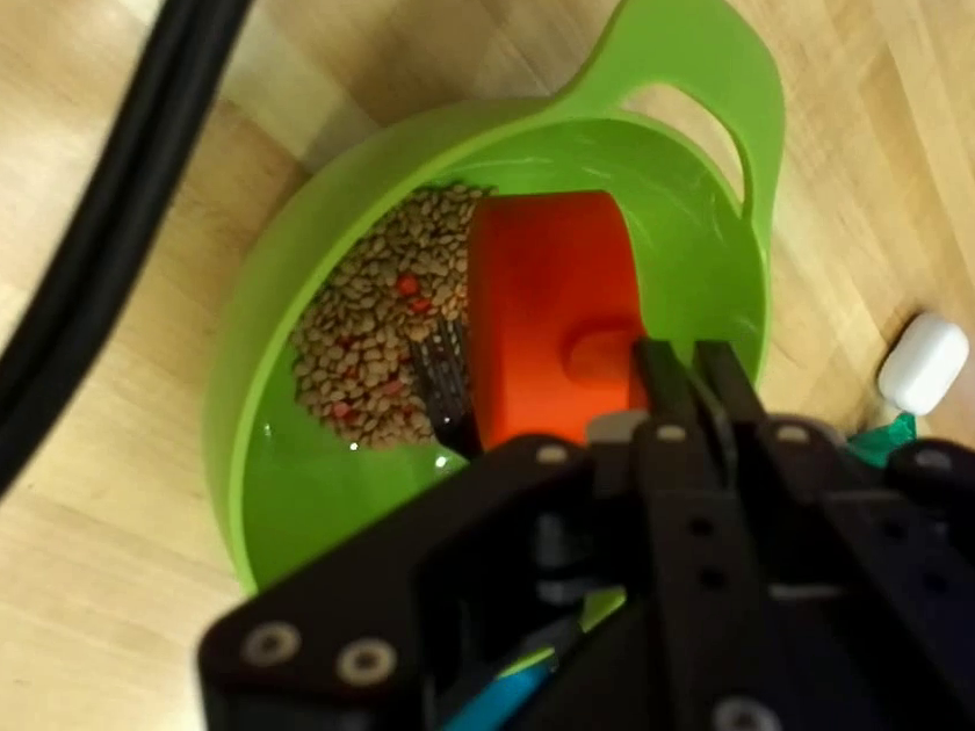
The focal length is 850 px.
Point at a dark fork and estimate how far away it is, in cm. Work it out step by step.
Pixel: (440, 367)
Edges: (435, 328), (452, 450)
Size in the image = sqrt((452 - 435)**2 + (450 - 328)**2) = 123 px
Physical size ~ 4.5 cm
Depth = focal length * physical size / size in the image = 850 * 4.5 / 123 = 31.1 cm
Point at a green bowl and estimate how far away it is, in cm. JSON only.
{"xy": [301, 491], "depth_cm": 28.2}
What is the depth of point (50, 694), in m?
0.292
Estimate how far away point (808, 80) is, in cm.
39.6
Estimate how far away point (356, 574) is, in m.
0.095
